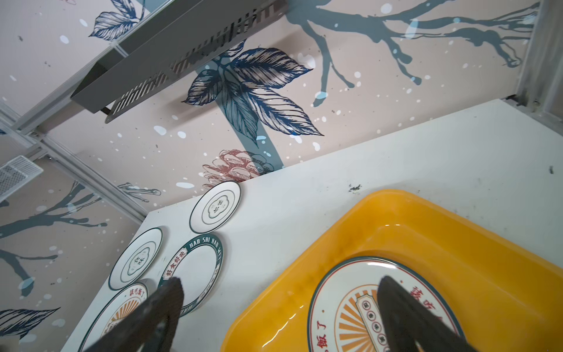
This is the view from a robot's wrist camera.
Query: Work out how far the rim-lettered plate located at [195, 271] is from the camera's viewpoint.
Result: 46.9cm, roughly.
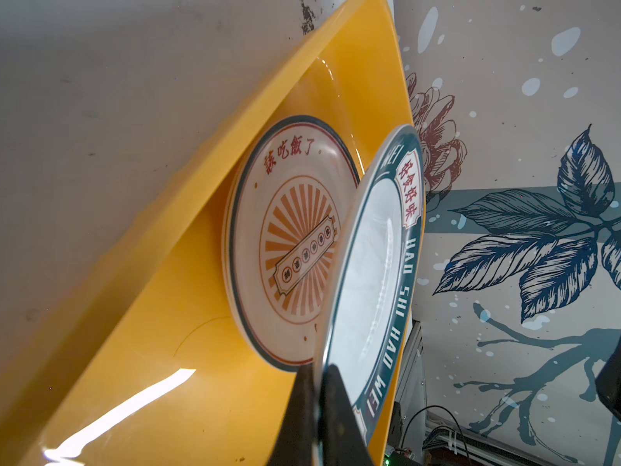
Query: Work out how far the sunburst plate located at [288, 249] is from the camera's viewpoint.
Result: 19.7cm, roughly.
